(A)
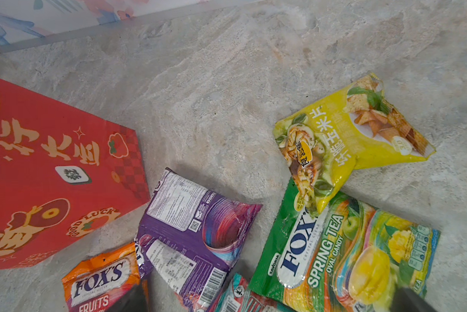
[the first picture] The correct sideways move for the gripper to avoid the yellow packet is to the left.
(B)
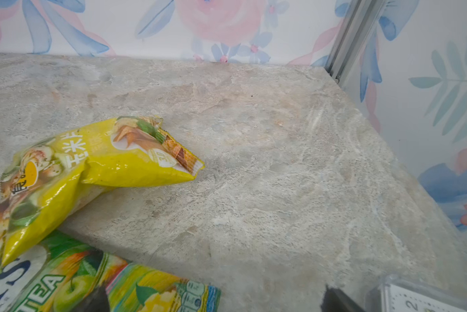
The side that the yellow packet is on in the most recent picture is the left.
